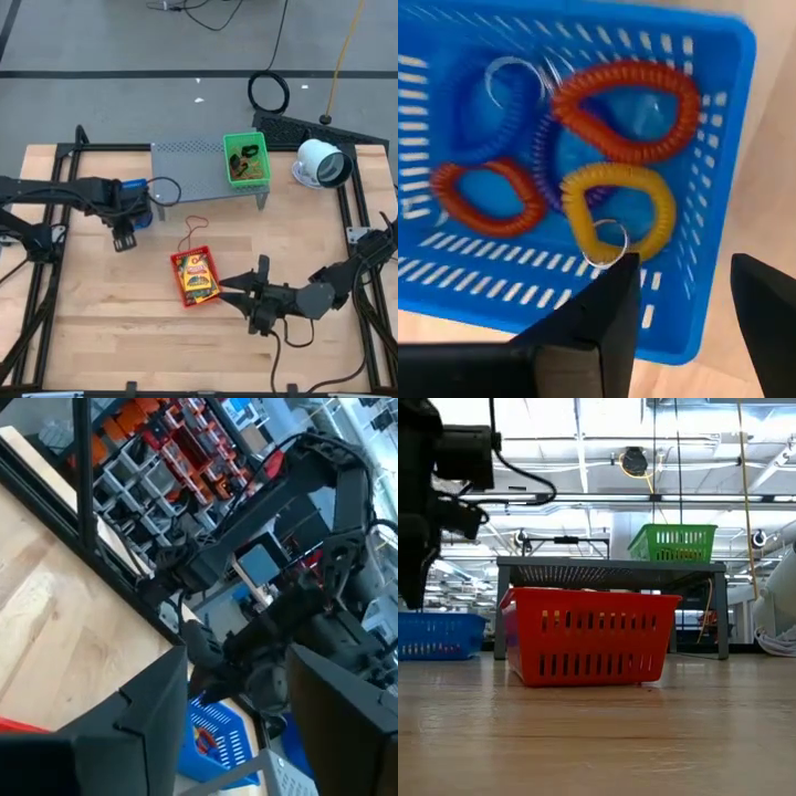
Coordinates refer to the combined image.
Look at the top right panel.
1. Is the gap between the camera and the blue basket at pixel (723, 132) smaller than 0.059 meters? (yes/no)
No
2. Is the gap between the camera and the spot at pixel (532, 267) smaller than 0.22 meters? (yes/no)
Yes
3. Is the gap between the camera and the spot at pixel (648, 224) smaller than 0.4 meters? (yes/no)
Yes
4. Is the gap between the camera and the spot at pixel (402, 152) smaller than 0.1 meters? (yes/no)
No
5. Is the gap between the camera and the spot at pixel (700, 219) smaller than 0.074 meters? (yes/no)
No
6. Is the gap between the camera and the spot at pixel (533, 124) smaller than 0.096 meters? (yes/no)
No
